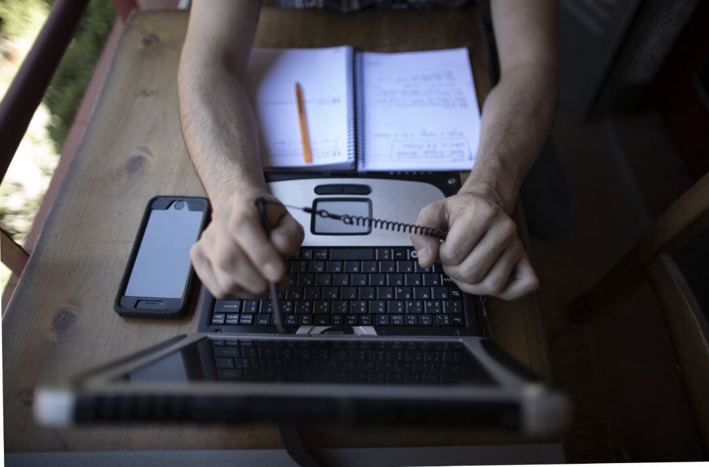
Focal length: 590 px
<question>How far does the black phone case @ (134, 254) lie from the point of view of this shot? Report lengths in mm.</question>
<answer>The depth is 606 millimeters.</answer>
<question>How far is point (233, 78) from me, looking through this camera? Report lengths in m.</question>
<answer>It's roughly 0.714 meters from the lens.</answer>
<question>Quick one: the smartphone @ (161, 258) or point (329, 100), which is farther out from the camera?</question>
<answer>I think point (329, 100).</answer>
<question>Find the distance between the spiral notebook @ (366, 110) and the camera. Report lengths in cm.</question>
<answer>71.8 centimeters or so.</answer>
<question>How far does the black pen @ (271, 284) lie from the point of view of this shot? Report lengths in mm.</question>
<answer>It's roughly 500 millimeters from the lens.</answer>
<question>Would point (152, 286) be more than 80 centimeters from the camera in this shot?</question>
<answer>No</answer>
